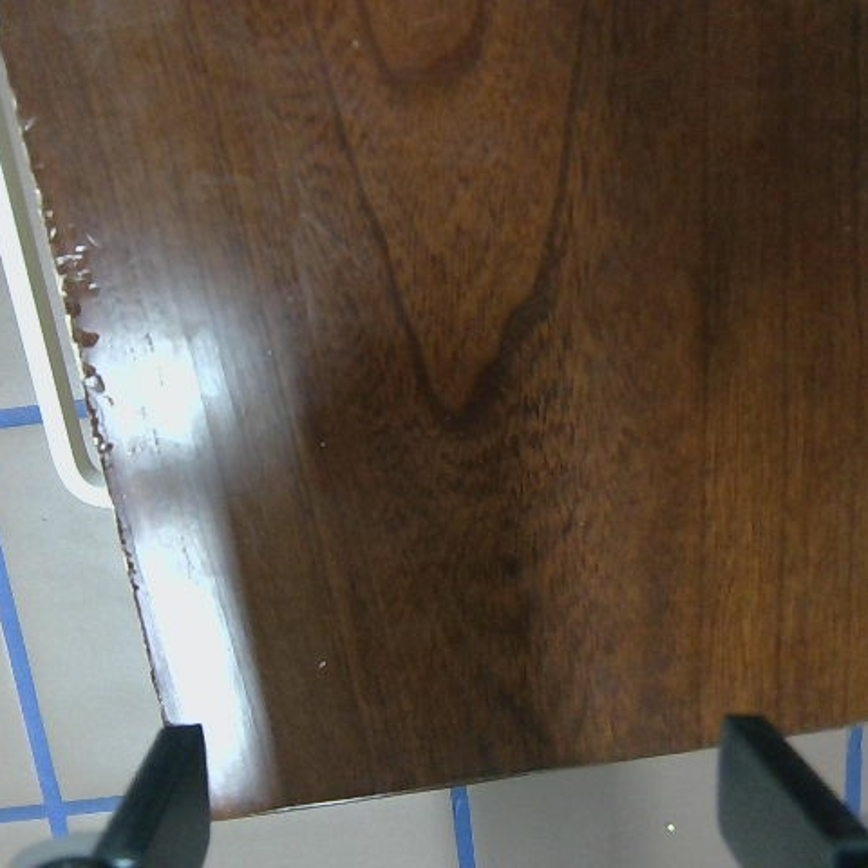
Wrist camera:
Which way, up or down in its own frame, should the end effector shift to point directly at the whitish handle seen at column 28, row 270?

Up

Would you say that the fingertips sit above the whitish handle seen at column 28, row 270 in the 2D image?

No

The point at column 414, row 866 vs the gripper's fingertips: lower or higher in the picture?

Lower

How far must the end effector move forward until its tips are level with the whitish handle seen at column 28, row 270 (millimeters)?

Roughly 126 mm

